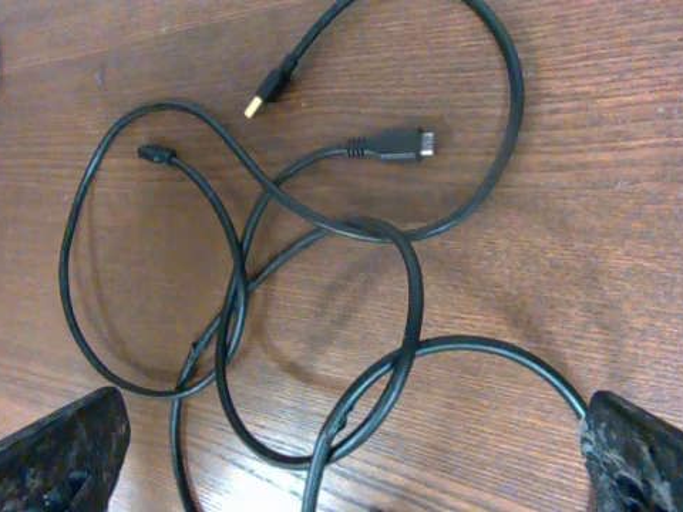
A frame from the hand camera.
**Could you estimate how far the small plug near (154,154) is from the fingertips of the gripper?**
That's about 0.26 m.

